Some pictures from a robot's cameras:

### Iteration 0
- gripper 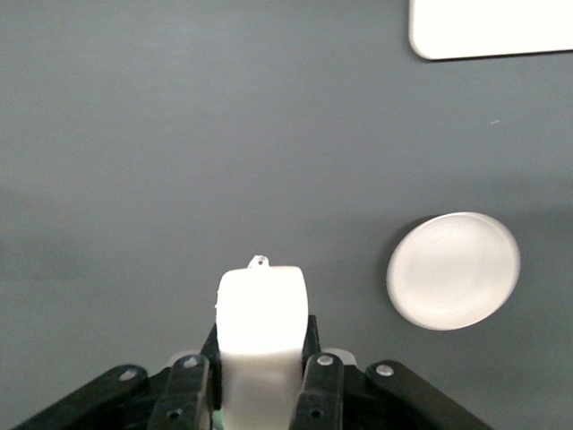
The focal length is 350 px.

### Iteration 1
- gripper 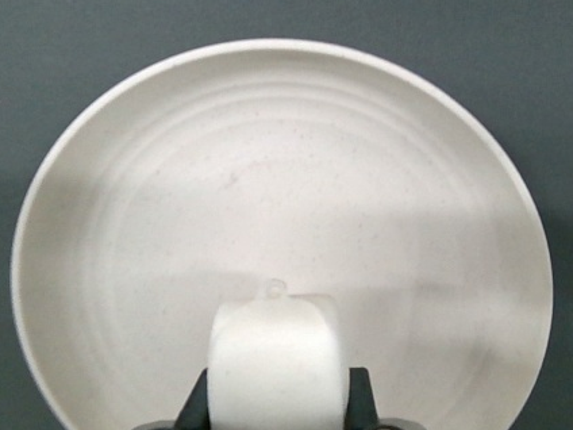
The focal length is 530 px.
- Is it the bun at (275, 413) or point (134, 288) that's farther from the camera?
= point (134, 288)
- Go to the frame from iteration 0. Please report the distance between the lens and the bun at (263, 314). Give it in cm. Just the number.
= 13.1
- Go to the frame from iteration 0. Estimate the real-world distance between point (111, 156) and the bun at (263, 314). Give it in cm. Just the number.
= 48.6
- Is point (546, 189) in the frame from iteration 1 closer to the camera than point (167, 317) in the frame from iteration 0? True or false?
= true
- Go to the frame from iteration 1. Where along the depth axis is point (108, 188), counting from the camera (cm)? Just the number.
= 20.4
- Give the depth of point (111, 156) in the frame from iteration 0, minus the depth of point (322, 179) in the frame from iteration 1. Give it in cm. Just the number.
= 31.9
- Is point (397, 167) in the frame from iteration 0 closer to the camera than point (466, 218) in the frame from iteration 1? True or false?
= false
